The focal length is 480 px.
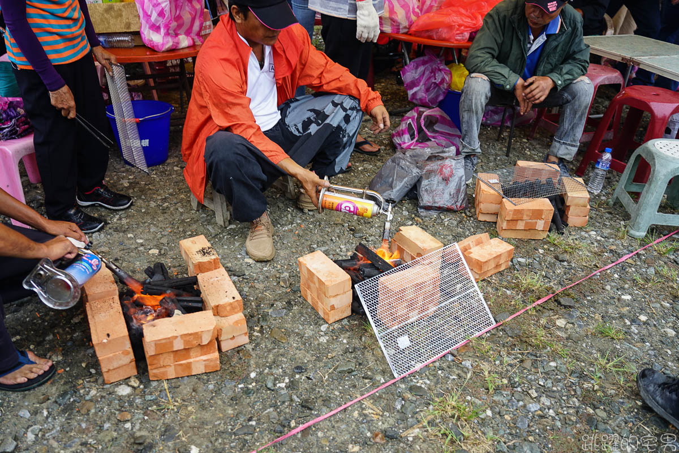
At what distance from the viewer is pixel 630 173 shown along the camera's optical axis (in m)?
4.14

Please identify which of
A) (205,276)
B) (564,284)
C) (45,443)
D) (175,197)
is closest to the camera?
(45,443)

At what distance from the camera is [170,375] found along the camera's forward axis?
7.90ft

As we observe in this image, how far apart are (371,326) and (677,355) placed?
5.76ft

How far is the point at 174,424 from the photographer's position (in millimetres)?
2203

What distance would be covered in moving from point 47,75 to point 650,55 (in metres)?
5.11

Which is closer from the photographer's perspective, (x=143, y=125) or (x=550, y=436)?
(x=550, y=436)

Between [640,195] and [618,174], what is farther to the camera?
[618,174]

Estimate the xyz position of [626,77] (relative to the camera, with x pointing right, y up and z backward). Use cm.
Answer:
(293, 152, -491)

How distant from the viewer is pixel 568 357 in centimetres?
270

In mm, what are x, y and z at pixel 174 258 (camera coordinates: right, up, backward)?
(-1141, -221, -3328)

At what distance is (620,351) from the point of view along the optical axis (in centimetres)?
276

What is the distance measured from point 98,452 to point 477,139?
146 inches

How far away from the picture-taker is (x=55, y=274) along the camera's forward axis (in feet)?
7.13

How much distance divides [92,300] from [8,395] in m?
0.55

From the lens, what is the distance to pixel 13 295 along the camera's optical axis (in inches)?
96.2

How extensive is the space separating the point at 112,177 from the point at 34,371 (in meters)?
2.31

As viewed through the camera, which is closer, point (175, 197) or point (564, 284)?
point (564, 284)

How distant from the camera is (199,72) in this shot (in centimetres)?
310

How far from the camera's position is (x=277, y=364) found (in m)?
2.56

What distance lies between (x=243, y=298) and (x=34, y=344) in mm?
1131

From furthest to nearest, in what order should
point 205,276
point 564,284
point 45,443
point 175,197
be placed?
point 175,197 → point 564,284 → point 205,276 → point 45,443

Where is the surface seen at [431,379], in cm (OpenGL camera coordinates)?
(48, -80, -251)
